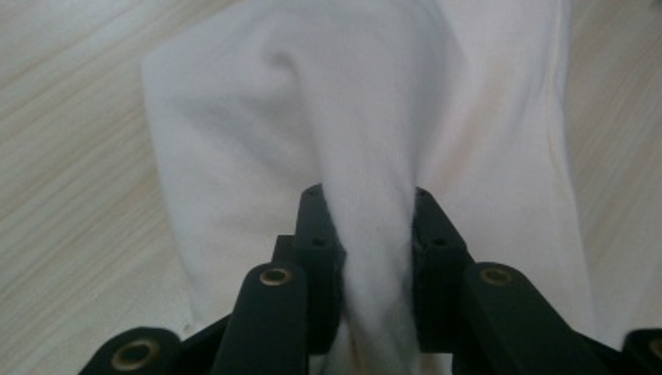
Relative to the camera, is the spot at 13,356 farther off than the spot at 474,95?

No

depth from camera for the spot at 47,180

15.6 centimetres

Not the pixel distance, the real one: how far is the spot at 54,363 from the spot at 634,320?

21.7 centimetres

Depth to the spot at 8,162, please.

15.8 centimetres

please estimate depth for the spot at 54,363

13.3 centimetres

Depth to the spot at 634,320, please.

15.3 centimetres

